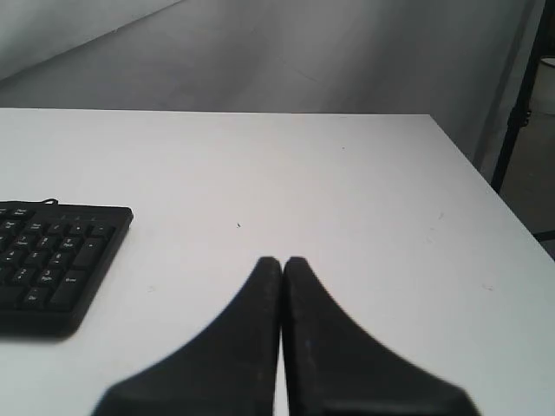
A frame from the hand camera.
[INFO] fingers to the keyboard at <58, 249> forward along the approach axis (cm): 22.0
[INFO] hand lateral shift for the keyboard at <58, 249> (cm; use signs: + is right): -18.0
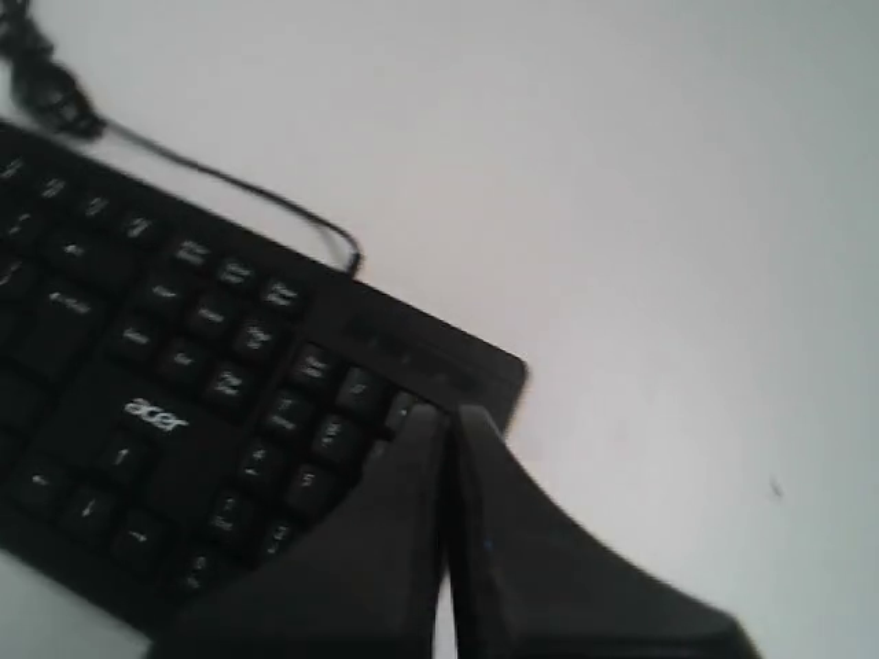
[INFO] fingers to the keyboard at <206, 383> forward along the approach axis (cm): 10.7
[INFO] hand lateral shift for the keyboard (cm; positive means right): -7.9
